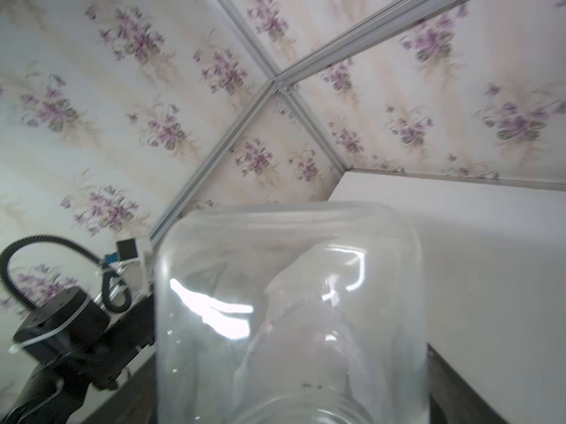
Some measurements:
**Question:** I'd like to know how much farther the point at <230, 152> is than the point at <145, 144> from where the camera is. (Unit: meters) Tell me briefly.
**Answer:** Around 0.099 m deeper.

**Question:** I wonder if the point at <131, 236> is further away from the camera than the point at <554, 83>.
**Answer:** yes

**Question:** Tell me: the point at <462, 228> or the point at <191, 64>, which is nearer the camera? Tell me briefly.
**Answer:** The point at <462, 228>, by the look of it.

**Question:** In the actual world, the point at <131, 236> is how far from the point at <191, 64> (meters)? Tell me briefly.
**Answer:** I get 0.438 m.

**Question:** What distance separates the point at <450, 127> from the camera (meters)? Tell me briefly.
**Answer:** The point at <450, 127> sits about 0.503 m away.

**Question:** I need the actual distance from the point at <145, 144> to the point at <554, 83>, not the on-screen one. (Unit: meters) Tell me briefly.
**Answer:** Close to 0.806 m.

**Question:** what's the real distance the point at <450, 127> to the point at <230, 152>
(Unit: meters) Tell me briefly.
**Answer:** approx 0.566 m

